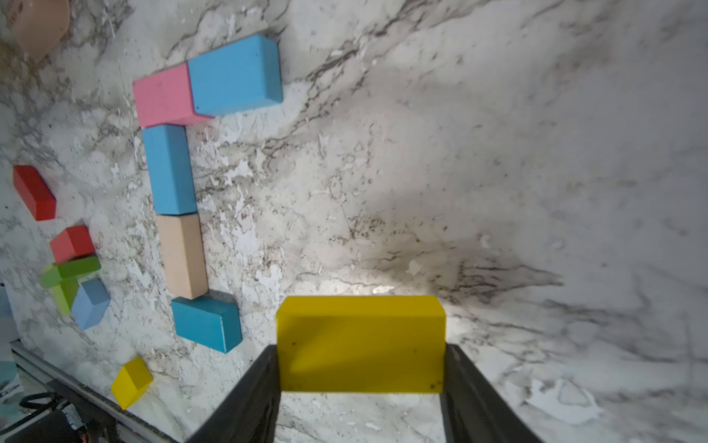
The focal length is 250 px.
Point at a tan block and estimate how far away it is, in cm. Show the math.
Pixel: (181, 256)
Endpoints: (177, 216), (188, 298)
Size in the image = sqrt((188 - 177)**2 + (298 - 216)**2) = 83 px
Real size ~ 5.9 cm
Distance from the camera = focal length * real size / size in the image = 250 * 5.9 / 83 = 17.8 cm
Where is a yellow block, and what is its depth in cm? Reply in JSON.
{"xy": [360, 326], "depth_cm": 8.5}
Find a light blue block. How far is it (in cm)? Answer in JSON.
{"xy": [235, 75], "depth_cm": 13.4}
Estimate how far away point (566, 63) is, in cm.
9.0
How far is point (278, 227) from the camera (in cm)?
15.9
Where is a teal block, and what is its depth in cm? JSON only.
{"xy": [206, 322], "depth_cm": 18.3}
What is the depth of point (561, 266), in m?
0.10
